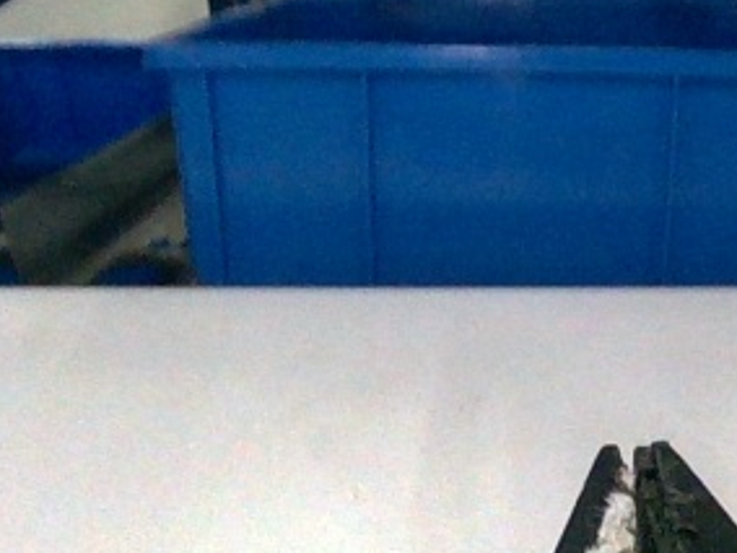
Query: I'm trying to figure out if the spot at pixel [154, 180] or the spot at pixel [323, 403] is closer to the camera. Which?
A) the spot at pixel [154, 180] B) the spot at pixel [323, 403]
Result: B
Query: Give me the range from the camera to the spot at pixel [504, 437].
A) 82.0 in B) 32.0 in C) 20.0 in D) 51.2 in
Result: C
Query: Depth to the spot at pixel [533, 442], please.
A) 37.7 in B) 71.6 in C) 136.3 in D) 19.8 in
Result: D
